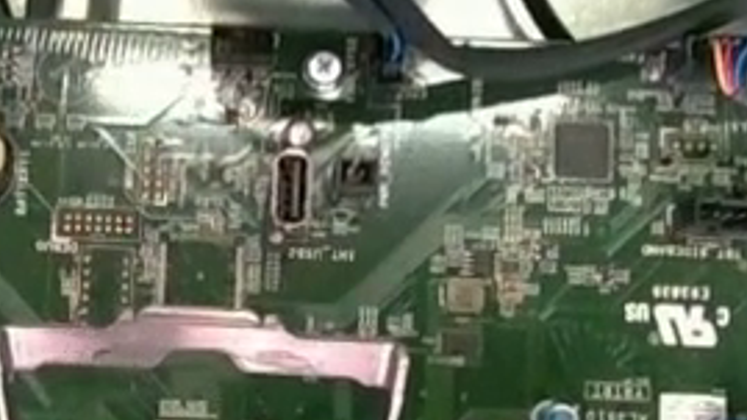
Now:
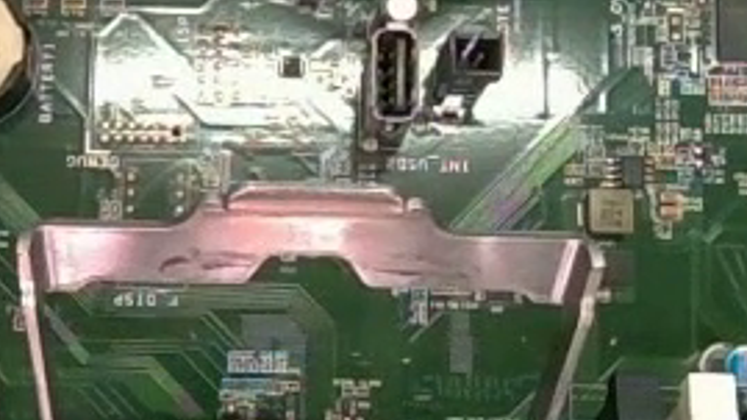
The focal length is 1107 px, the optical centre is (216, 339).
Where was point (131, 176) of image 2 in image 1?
[87, 260]
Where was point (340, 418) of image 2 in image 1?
out of view
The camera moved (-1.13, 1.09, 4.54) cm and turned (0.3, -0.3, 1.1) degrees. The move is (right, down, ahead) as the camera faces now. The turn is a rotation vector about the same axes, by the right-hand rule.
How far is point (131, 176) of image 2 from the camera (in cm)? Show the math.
In image 1: (87, 260)
Lens distortion: small
Corrected for the turn = (87, 260) rotated by (-0.3, 0.3, -1.1) degrees = (91, 268)
Shift in y = 268 - 176 = 92 px
Pixels from centre = 268 - 339 = -71 px
Depth = (focal length * move down - pixels from centre * move ahead) / shift = (1107 * 1.09 - (-71) * 4.54) / 92 = (1206.63 - (-322.34)) / 92 = 1528.97 / 92 = 16.6 cm
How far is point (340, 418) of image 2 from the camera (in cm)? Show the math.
In image 1: out of view, so can't triangulate
Depth by eye: about 16.6 cm
